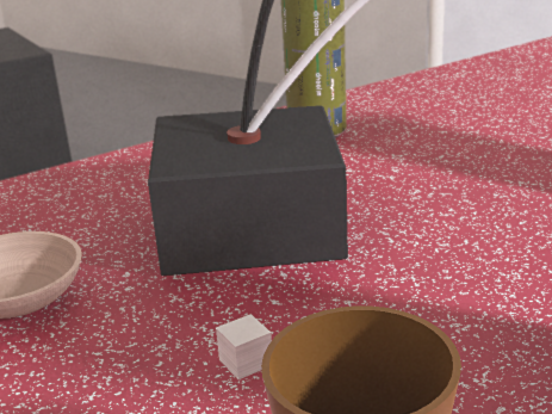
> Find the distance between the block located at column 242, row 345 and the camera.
44.1cm
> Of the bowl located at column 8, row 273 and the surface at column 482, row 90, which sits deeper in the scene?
The surface at column 482, row 90
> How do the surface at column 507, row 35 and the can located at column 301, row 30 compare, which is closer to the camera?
The can located at column 301, row 30
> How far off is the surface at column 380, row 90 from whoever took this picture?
85.6cm
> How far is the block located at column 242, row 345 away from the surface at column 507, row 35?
120.8cm
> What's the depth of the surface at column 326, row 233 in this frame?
54.3cm
